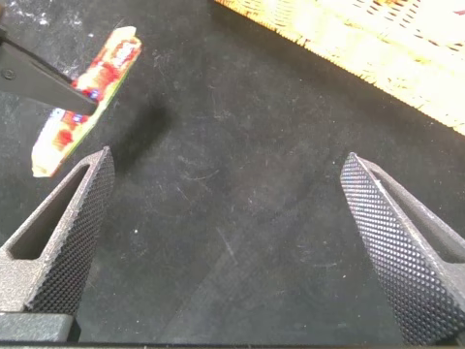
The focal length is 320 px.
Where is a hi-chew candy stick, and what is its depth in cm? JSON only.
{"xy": [67, 127], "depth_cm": 24.3}
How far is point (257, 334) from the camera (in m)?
0.25
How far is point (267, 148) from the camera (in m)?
0.28
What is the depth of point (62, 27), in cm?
34.1
